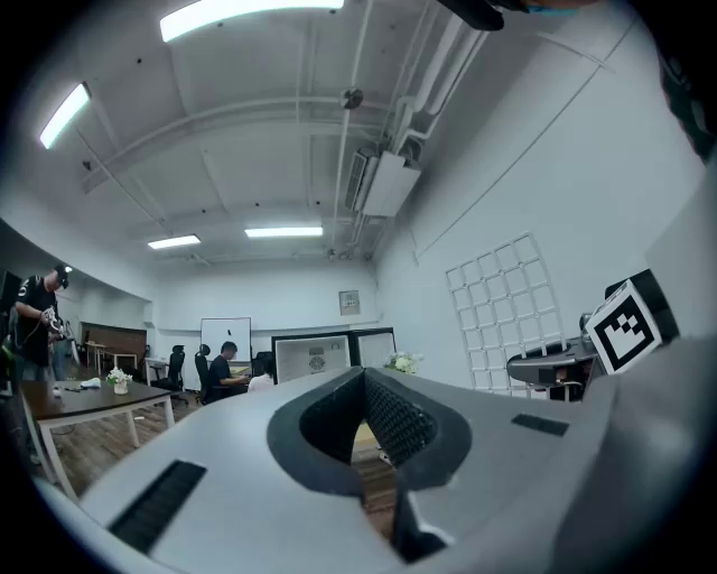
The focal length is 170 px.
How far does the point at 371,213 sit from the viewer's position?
7.843 ft

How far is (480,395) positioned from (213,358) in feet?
14.08

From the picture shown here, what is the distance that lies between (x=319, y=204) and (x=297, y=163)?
86.3 centimetres

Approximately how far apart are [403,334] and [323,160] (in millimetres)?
2995

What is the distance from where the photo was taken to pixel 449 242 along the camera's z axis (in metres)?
1.72

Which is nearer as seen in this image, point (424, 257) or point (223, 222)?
point (424, 257)

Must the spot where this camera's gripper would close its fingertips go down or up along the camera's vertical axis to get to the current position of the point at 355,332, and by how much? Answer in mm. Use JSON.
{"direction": "down", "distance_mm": 192}

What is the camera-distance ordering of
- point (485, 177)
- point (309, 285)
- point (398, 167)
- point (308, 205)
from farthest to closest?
point (309, 285) → point (308, 205) → point (398, 167) → point (485, 177)

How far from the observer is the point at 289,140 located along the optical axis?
166.0 centimetres

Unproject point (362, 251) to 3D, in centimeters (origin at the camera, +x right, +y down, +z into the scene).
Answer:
(5.0, -78.0, 398.0)

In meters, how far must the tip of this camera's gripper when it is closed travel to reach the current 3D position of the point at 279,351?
0.89

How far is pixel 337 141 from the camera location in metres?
1.79

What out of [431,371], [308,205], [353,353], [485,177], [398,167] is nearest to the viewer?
[353,353]

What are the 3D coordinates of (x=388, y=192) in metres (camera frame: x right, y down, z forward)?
(0.362, -1.200, 2.029)

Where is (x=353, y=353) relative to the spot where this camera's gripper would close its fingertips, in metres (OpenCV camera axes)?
(-0.042, 0.295, 0.702)

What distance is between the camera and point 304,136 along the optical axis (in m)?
1.64

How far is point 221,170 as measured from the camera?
1.74 m

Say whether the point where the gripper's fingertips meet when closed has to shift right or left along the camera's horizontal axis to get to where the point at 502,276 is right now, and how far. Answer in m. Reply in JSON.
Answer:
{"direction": "right", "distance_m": 0.186}

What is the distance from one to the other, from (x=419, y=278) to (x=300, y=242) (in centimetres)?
260.1

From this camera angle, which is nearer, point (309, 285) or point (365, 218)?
point (365, 218)

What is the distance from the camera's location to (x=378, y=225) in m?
3.23

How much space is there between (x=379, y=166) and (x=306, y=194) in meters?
1.43

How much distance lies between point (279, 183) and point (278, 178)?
0.271 ft

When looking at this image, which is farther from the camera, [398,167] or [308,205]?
[308,205]

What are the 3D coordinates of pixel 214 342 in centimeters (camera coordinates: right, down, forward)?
(-302.1, 120.8, 277.0)

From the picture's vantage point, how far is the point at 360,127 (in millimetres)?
1494

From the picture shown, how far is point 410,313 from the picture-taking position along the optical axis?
2.60 metres
